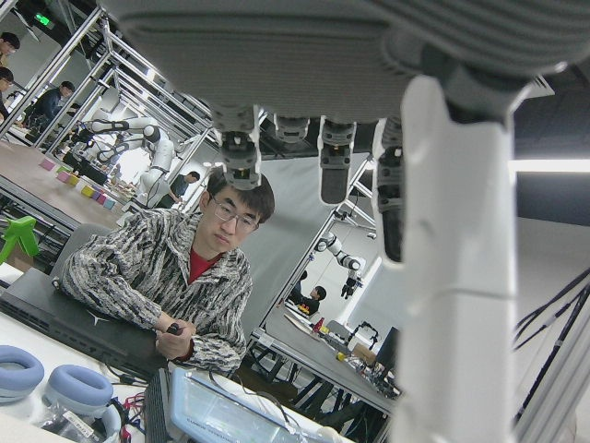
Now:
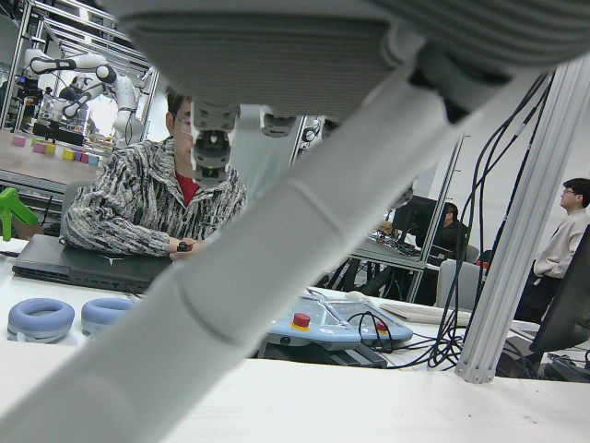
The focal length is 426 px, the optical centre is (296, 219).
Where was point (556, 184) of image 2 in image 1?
[581, 392]
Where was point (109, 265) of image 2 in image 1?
[92, 324]
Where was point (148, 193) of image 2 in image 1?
[157, 260]
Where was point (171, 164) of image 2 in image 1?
[190, 239]
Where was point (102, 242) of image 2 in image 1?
[95, 297]
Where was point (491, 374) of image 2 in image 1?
out of view
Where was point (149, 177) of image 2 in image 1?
[164, 245]
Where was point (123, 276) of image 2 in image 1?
[102, 341]
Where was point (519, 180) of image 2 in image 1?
[544, 376]
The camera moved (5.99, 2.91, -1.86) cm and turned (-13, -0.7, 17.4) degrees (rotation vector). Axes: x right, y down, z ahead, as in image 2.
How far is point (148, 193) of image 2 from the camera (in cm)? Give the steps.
Match in image 1: (157, 260)
Lens distortion: small
Corrected for the turn = (157, 260) rotated by (13, 0.7, -17.4) degrees = (167, 203)
Shift in x = 167 − 148 = 19 px
Pixels from centre = 167 − 296 = -129 px
Depth = (focal length × move right − pixels from centre × move ahead) ÷ shift = (426 × 5.99 − (-129) × (-1.86)) ÷ 19 = (2551.74 − 239.94) ÷ 19 = 2311.8 ÷ 19 = 121.7 cm
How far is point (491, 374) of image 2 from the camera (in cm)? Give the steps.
Match in image 1: out of view, so can't triangulate
Depth by eye ≈ 73.7 cm
